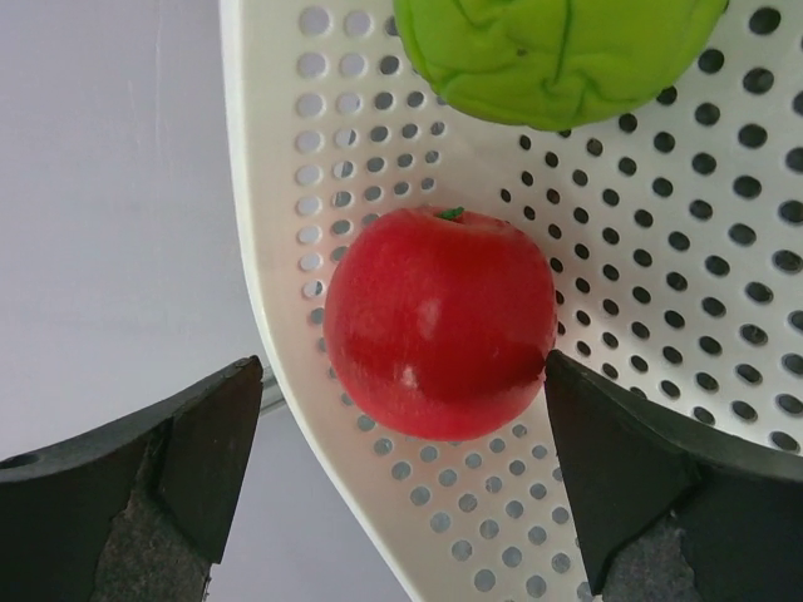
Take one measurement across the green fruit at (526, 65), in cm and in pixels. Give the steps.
True size: about 5.7 cm
Edge pixels: (414, 65), (688, 65)
Size in pixels = 688 - 414 = 274 px
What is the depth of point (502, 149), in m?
0.173
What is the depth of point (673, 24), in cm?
8.5
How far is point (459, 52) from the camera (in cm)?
9.8
